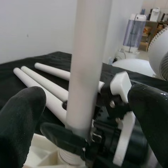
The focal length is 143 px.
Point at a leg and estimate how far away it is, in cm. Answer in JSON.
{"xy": [88, 52], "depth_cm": 14.1}
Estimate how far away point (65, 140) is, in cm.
15.6
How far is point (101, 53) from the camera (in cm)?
14.9
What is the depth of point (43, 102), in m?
0.096
